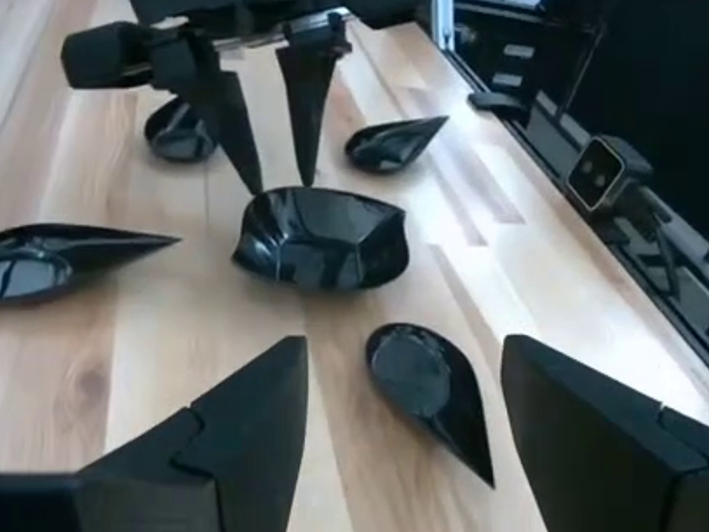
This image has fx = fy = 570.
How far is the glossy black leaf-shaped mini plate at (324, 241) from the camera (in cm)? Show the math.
Actual span ≈ 8.9 cm
Edges: (242, 226), (409, 254)
Apparent span = √((409 - 242)² + (254 - 226)²) = 169 px
Depth = focal length · actual span / apparent span = 570 · 8.9 / 169 = 30.0 cm
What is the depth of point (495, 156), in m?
0.47
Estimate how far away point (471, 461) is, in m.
0.23
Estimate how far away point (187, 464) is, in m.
0.06
